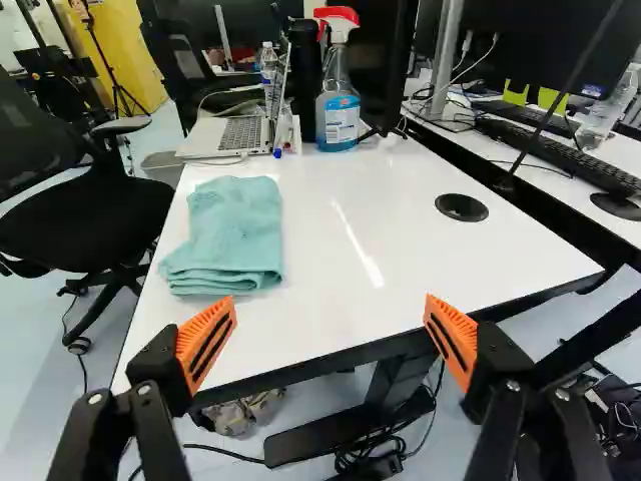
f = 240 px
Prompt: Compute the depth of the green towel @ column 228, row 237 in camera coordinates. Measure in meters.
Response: approximately 0.303 m

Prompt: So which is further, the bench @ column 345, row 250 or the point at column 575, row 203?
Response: the point at column 575, row 203

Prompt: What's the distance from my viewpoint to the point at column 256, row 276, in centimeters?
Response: approximately 27.6 cm

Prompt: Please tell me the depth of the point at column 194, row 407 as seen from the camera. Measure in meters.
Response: approximately 0.214 m

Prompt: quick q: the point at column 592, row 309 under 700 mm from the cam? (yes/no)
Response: no

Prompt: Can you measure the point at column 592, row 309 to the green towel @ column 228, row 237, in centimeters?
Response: approximately 166.7 cm

